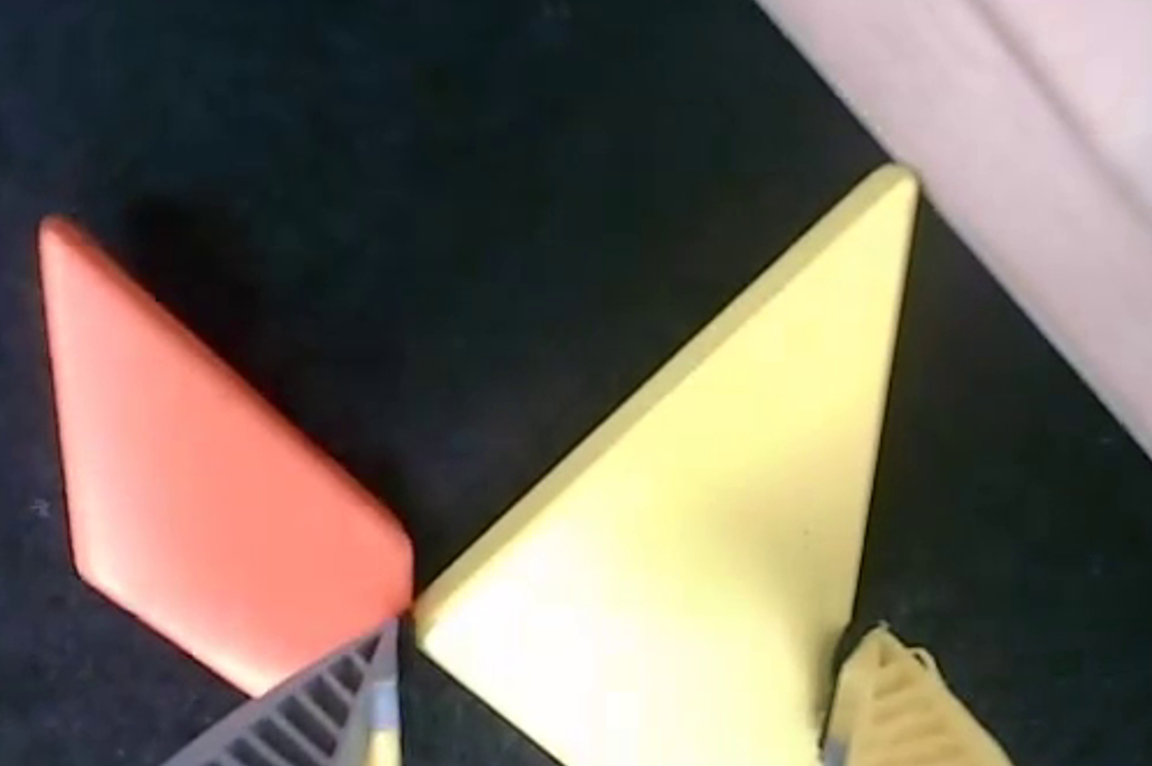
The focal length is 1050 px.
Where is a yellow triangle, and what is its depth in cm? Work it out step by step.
Location: (653, 609)
Edge pixels: (518, 503), (857, 557)
Apparent span = √((857 - 518)² + (557 - 503)²) = 343 px
Physical span ≈ 3.8 cm
Distance from the camera = focal length · physical span / apparent span = 1050 · 3.8 / 343 = 11.6 cm
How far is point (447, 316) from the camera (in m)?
0.108
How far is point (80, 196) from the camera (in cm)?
10.5
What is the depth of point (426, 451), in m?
0.115
